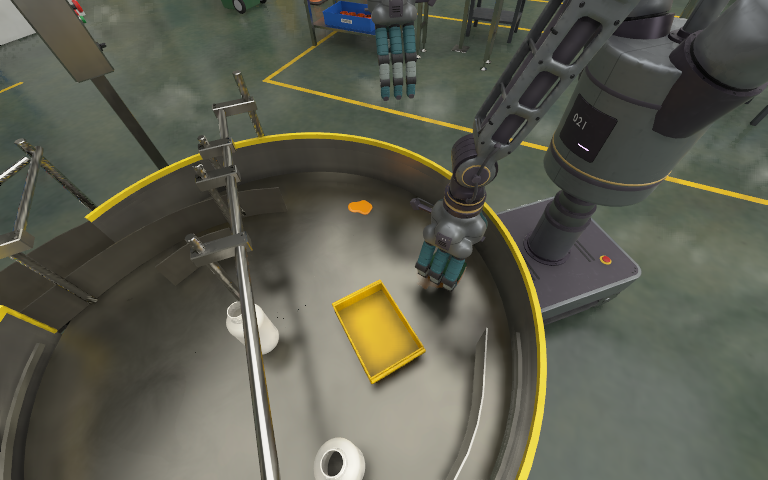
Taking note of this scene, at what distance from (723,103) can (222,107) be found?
1223 millimetres

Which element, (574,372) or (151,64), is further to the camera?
(151,64)

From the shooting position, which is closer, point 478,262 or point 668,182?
point 478,262

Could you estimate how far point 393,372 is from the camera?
72.2 centimetres

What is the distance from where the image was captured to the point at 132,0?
4.72 m

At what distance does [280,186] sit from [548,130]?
2.24m

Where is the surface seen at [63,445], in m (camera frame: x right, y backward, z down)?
(-0.663, -0.652, 0.425)

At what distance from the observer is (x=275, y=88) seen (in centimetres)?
299.1

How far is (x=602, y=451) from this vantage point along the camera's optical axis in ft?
3.98

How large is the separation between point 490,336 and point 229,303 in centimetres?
67.7

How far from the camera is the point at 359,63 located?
3262 millimetres

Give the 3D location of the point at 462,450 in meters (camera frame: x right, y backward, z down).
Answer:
(0.147, -0.592, 0.395)

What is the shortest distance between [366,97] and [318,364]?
2.63 meters

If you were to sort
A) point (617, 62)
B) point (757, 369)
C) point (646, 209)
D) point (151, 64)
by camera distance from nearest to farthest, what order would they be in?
1. point (617, 62)
2. point (757, 369)
3. point (646, 209)
4. point (151, 64)

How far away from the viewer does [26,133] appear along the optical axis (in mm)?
2642

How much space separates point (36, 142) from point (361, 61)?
2891mm

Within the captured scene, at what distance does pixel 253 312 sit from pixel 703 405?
1.80 metres

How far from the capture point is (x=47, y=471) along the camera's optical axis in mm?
626

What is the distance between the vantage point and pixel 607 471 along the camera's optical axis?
117.4 centimetres

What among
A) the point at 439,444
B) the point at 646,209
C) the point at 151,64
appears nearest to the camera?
the point at 439,444

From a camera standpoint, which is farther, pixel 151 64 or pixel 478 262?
pixel 151 64

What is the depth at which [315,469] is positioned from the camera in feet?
1.65

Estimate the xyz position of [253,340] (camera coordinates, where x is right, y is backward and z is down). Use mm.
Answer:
(-207, -499, 159)
